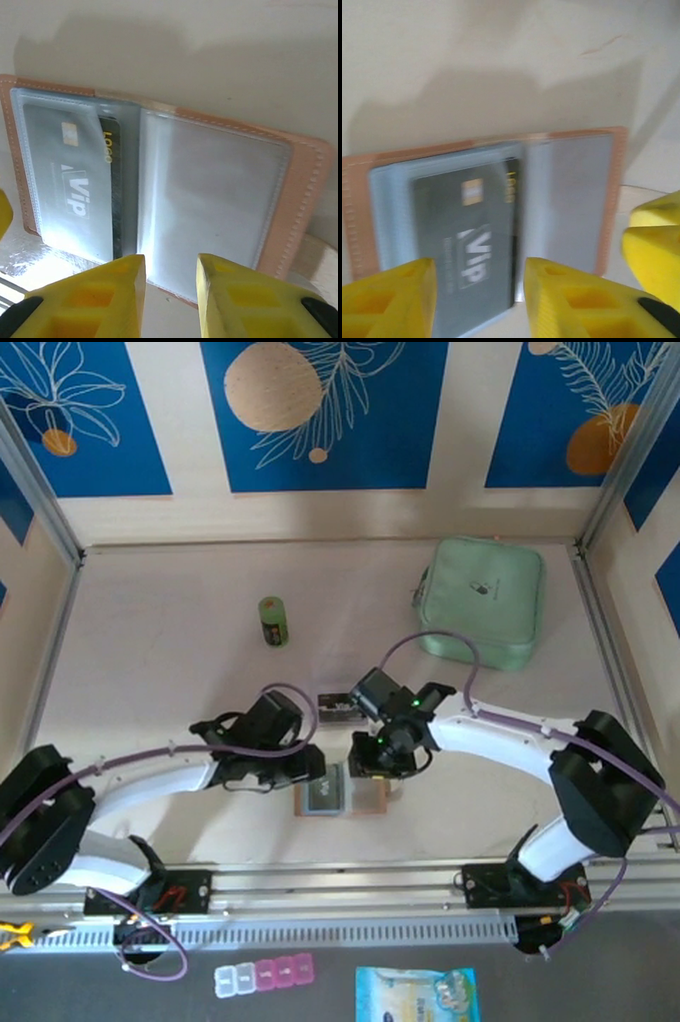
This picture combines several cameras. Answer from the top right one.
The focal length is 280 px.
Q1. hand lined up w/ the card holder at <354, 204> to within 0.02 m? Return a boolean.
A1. false

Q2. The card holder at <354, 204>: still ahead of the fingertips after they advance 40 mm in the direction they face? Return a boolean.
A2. false

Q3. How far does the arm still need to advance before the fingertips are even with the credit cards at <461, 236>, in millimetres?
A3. approximately 28 mm

